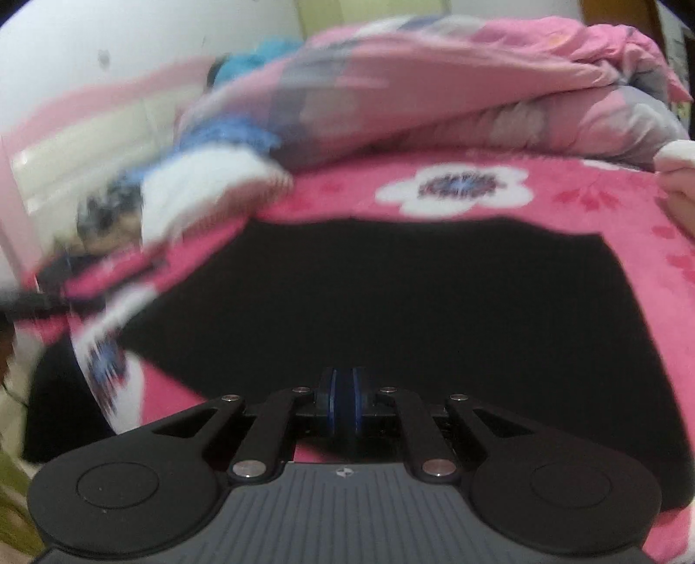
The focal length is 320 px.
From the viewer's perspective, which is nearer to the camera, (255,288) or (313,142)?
(255,288)

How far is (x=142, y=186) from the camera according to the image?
536 mm

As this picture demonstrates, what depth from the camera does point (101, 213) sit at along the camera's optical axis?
50.5cm

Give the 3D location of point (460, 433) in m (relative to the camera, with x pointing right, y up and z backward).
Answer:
(0.030, -0.035, -0.075)

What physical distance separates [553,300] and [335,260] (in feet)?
0.648

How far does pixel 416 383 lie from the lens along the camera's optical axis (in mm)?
175

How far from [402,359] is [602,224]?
33.5cm

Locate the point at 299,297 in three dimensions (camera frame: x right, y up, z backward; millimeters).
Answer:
(-38, 1, -273)

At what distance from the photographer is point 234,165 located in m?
0.508

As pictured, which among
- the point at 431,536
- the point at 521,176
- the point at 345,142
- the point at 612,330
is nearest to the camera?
the point at 431,536

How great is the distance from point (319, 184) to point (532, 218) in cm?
38.1

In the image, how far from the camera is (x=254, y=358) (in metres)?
0.224

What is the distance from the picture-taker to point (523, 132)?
535mm

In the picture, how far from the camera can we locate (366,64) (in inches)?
19.03

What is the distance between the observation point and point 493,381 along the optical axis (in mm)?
160

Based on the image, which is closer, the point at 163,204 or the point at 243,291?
the point at 243,291

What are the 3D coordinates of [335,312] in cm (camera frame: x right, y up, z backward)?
(-0.6, -1.0, -24.5)

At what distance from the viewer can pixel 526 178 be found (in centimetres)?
44.8

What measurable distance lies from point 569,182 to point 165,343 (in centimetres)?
60.0

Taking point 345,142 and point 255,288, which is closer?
point 255,288

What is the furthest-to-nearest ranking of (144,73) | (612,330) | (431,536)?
(144,73)
(612,330)
(431,536)

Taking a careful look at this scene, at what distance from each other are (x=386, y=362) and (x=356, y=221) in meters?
0.221

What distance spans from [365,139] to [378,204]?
272 millimetres
